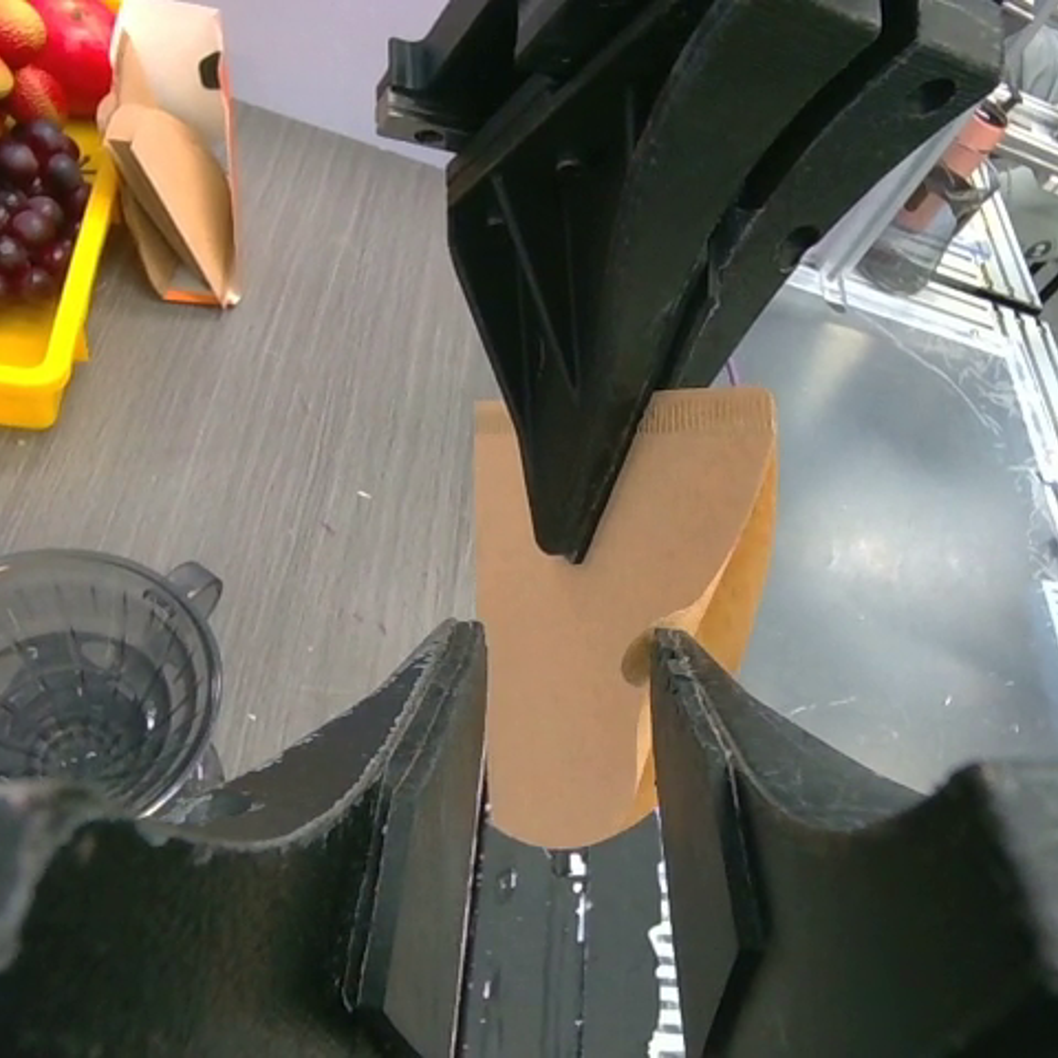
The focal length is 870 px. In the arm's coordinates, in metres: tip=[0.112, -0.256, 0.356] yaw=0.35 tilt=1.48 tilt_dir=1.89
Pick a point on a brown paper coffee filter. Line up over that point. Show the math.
Brown paper coffee filter: at (677, 560)
Where the gripper would land: (350, 948)
Error right in the image ≈ 0.024 m
Error up in the image ≈ 0.021 m
Image right, in the arm's axes = (cos(yaw), sin(yaw)) = (cos(0.35), sin(0.35)) = (0.939, 0.343)
Image up, in the arm's axes = (-sin(yaw), cos(yaw)) = (-0.343, 0.939)
Move = error right × image right + error up × image up = 0.024 × (0.939, 0.343) + 0.021 × (-0.343, 0.939) = (0.015, 0.028) m
Goal = tip + move = (0.112, -0.256) + (0.015, 0.028) = (0.127, -0.228) m
Length of the move = √(0.015² + 0.028²) = 0.032 m
Lined up before the move (within 0.02 m)? 0.032 ≥ 0.02, so no
